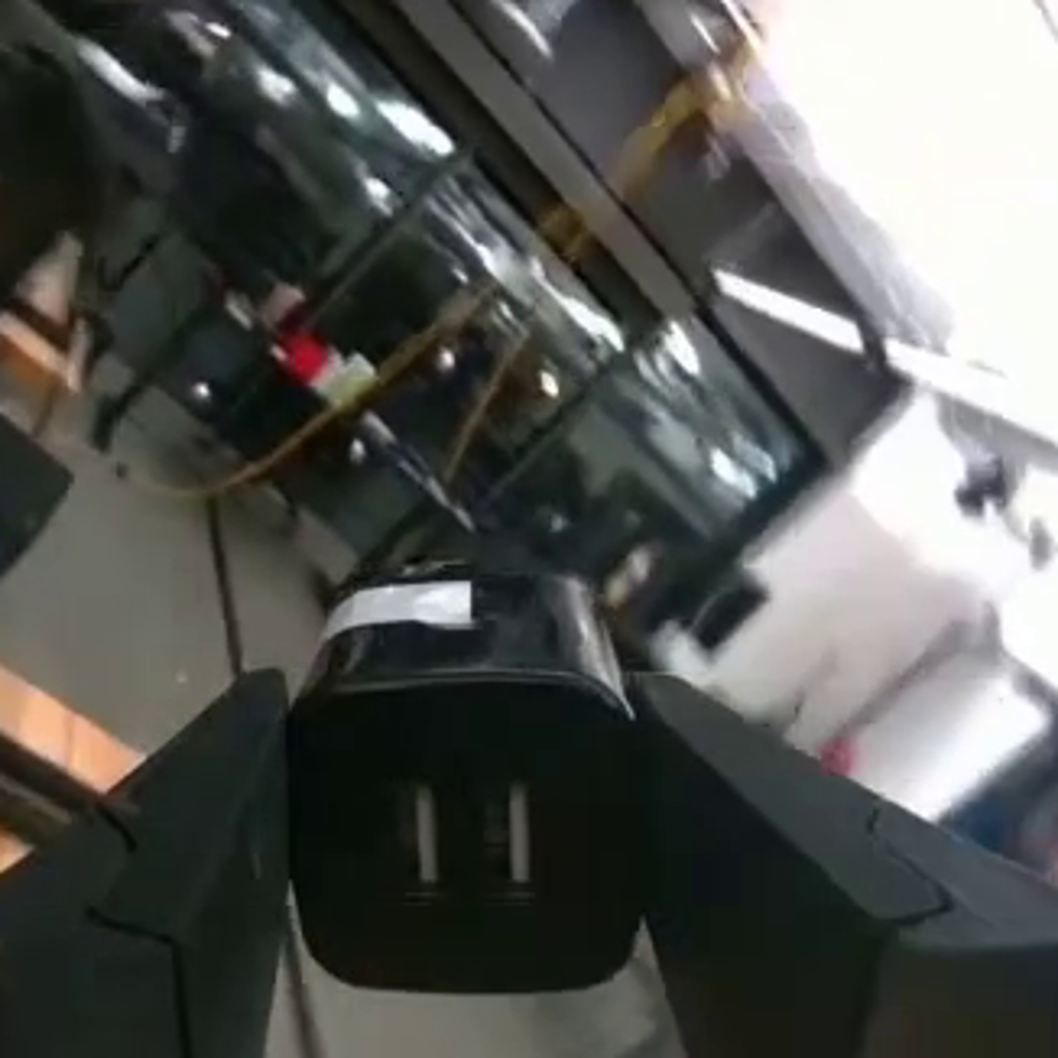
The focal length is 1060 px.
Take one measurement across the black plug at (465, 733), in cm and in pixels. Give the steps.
Real span ≈ 4.4 cm
Endpoints: (465, 563), (465, 991)
Apparent span = 991 − 563 = 428 px
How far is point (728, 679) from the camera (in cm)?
439.4
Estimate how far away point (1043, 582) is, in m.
4.071
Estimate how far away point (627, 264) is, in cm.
456.5
